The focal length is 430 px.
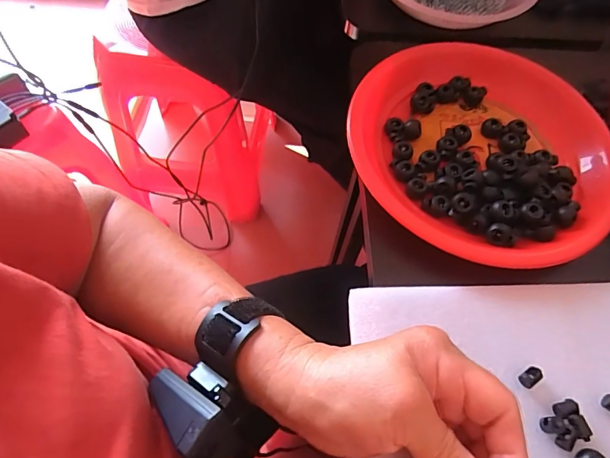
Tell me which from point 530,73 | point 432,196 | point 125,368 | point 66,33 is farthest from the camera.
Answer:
point 66,33

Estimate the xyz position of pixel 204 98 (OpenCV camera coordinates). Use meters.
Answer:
(-0.195, -0.252, 0.816)

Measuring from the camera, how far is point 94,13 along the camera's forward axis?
1.479m

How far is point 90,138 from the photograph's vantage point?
83.1cm

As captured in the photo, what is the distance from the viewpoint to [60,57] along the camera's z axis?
159.6 centimetres

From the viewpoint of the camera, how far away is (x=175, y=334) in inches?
11.21

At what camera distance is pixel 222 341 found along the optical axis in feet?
0.838

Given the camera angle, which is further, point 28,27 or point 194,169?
point 28,27

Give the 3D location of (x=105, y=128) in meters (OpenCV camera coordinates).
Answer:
(-0.392, -0.198, 0.833)

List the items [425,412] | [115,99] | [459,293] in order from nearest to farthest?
[425,412], [459,293], [115,99]

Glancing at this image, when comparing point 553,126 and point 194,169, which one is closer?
point 553,126

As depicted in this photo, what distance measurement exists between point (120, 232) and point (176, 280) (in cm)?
6.1

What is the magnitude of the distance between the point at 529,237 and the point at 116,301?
31.8 centimetres

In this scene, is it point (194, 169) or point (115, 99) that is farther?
point (194, 169)

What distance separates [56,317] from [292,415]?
13.7cm

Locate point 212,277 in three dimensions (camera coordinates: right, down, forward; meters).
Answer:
(-0.064, 0.033, 0.297)

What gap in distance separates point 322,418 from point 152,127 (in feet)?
3.988

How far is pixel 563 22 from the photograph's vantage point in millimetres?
507

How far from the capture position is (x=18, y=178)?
25.9 centimetres

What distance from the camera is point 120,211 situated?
33.2 centimetres

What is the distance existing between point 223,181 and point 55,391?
834mm

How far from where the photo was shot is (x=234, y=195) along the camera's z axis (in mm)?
1063

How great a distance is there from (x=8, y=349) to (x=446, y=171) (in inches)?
12.55
